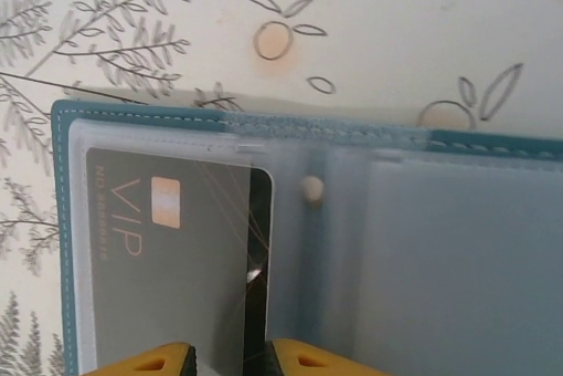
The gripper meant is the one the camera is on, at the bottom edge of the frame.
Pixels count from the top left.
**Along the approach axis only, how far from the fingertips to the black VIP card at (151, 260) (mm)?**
I'd say 29 mm.

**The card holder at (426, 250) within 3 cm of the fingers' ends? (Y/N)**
N

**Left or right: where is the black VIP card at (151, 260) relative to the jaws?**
Left.

